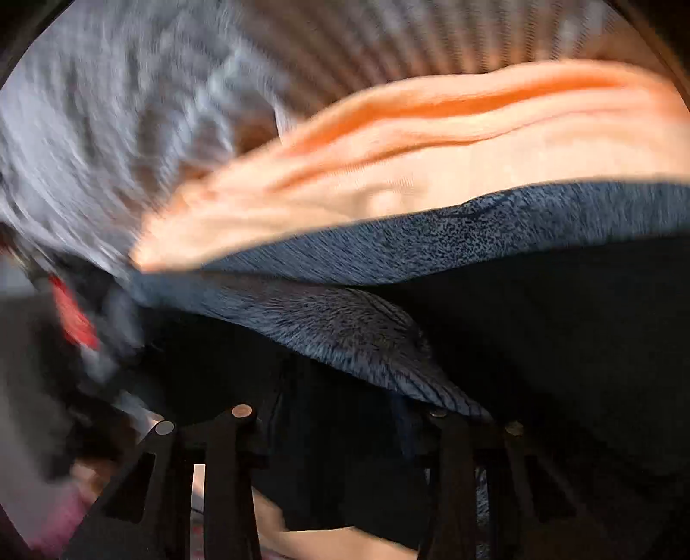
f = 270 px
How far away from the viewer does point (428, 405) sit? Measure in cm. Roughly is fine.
Roughly 8 centimetres

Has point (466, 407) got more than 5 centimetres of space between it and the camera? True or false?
True

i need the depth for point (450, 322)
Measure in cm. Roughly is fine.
Roughly 11 centimetres

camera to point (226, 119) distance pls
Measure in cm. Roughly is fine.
Roughly 11 centimetres

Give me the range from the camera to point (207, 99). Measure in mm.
Roughly 94 millimetres

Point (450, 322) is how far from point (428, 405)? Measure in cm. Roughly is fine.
Roughly 4 centimetres

